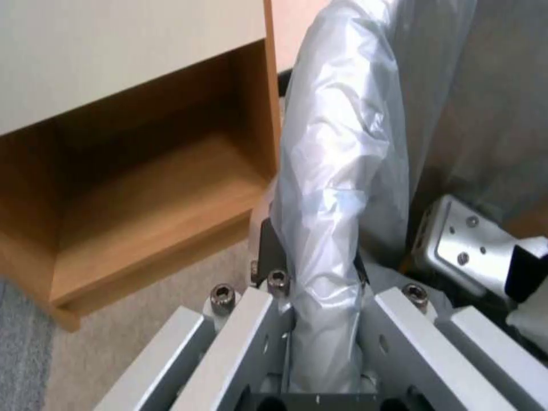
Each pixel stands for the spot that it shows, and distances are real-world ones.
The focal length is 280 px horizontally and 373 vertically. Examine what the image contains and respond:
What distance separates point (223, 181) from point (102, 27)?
29.2 centimetres

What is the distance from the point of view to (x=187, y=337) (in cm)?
8.2

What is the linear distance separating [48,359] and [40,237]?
150 millimetres

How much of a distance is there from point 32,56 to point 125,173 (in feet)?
1.100

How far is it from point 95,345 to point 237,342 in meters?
0.492

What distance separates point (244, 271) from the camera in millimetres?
497

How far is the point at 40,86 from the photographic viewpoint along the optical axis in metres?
0.255

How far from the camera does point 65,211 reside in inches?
20.47

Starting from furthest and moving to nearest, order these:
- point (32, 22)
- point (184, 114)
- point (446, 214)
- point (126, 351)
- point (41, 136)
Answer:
1. point (184, 114)
2. point (41, 136)
3. point (126, 351)
4. point (32, 22)
5. point (446, 214)

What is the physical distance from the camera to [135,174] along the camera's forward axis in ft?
1.824

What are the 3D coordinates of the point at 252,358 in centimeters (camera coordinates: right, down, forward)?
(-0.6, 3.2, 7.8)

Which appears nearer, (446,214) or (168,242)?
(446,214)

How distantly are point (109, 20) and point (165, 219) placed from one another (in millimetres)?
282

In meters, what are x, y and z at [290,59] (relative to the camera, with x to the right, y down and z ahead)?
(0.041, -0.269, 0.707)

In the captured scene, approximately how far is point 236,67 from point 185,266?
29.4 cm

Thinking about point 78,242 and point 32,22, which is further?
point 78,242

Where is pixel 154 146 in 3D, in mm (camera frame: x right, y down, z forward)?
(-249, -88, 593)

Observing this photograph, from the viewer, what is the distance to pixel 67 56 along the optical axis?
25.1 cm

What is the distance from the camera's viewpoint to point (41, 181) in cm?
47.9

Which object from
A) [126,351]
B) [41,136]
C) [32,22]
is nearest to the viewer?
[32,22]

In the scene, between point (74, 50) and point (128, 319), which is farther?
point (128, 319)

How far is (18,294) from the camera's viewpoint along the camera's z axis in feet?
1.712

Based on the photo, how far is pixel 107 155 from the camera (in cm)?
59.5
